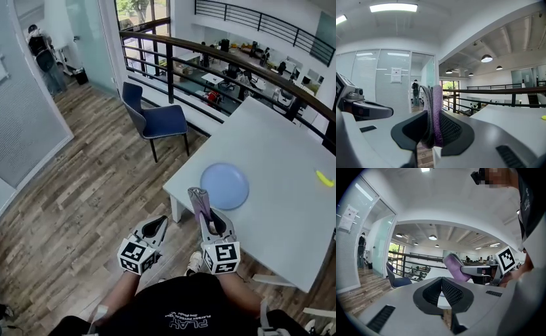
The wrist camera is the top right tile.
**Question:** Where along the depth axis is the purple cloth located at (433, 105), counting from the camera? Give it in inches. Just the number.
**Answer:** 4.4

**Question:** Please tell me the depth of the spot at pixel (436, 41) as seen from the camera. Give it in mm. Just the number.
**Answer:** 2354

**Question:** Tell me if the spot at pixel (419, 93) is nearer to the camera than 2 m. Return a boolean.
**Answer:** False

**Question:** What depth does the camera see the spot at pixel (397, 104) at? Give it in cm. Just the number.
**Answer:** 156.2

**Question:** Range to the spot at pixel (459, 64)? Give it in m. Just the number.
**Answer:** 5.925

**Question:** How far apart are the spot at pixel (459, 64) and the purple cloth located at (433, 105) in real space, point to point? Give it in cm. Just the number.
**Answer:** 646.6

